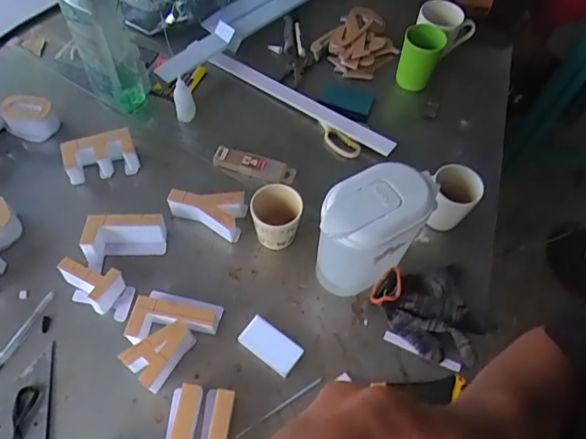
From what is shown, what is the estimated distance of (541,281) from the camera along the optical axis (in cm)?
151.6

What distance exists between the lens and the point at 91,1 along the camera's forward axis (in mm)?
743

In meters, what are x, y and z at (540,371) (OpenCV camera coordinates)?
(0.169, 0.104, 0.319)

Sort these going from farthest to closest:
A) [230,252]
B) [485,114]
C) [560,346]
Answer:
[485,114] → [230,252] → [560,346]

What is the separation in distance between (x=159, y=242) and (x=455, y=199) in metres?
0.452

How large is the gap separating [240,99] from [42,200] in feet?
1.304

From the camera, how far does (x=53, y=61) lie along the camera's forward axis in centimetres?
96.6

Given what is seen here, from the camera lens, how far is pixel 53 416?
23.80 inches

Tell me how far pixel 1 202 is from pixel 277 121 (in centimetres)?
47.8

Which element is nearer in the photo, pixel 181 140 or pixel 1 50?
pixel 181 140

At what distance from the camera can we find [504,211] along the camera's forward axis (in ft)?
5.144

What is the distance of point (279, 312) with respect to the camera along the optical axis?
2.206ft

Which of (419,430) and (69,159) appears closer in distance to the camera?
(419,430)

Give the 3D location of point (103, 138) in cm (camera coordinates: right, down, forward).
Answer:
(-31.8, -13.5, 78.3)

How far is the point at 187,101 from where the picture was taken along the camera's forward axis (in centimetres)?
86.5

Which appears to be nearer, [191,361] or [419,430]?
[419,430]

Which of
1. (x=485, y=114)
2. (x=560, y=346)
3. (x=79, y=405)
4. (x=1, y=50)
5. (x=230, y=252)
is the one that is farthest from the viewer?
(x=1, y=50)

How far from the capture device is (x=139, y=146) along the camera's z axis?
869 millimetres

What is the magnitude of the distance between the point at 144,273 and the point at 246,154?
26.4cm

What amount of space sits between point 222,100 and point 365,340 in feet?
1.694

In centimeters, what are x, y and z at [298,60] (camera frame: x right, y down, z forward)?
(1.3, -34.7, 101.5)

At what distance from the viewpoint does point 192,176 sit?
0.842m

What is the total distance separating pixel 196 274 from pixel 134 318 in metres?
0.118
